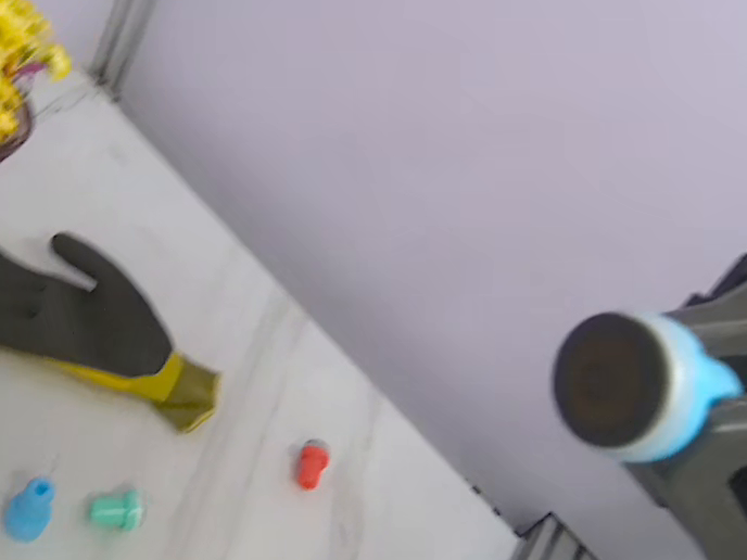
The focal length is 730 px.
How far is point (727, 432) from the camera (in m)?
0.136
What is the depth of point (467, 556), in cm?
69.4
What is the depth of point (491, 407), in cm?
79.8
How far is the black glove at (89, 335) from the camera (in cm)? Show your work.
Real size ≈ 9.8 cm
Edge pixels: (72, 373), (120, 270)
Size in pixels = √((120 − 72)² + (373 − 270)²) = 114 px
Depth = focal length × real size ÷ size in pixels = 730 × 9.8 ÷ 114 = 62.8 cm
